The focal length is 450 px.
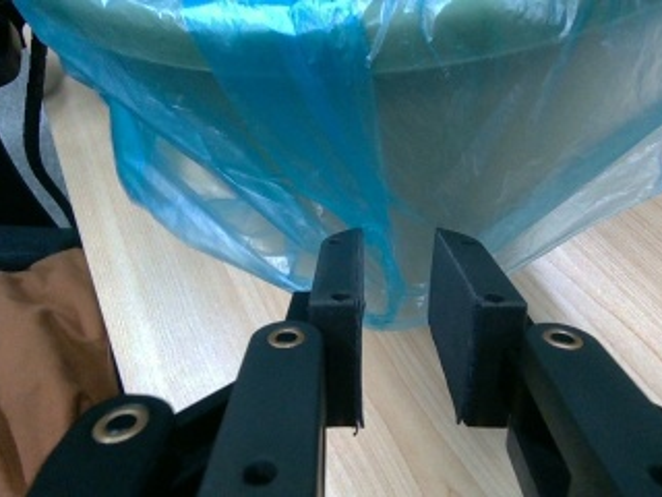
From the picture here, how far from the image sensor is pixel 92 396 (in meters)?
0.289

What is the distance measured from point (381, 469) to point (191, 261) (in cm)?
16.8

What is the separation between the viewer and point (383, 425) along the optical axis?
0.225 meters

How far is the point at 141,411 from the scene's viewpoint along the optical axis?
0.061 metres

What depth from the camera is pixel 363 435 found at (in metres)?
0.224

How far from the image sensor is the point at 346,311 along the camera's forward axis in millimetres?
75

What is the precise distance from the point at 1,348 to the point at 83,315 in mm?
58

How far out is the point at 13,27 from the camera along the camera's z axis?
0.362 m

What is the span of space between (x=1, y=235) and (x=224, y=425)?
0.486m

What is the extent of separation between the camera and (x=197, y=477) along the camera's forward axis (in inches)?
2.44

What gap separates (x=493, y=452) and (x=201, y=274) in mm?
194

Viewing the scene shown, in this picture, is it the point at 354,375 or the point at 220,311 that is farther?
the point at 220,311

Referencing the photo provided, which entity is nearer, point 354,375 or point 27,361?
point 354,375

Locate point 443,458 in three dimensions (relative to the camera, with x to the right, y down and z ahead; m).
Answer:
(0.054, 0.101, 0.213)

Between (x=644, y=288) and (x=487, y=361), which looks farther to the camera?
(x=644, y=288)

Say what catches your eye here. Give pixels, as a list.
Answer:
- bag [257, 156]

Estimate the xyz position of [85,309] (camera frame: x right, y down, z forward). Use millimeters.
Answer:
(-185, 46, 348)

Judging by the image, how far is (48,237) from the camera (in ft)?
1.529
